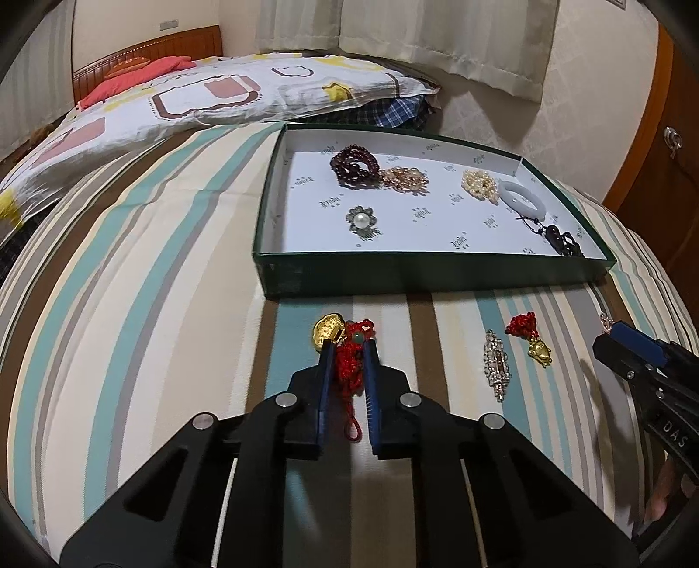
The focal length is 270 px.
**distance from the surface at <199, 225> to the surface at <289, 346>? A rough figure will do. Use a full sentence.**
As the crow flies, the surface at <199, 225> to the surface at <289, 346> is 13 centimetres.

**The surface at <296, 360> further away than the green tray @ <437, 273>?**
No.

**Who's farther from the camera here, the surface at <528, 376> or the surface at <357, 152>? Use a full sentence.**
Seen from the camera, of the surface at <528, 376> and the surface at <357, 152> the further one is the surface at <357, 152>.

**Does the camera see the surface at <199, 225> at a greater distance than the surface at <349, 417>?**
Yes.

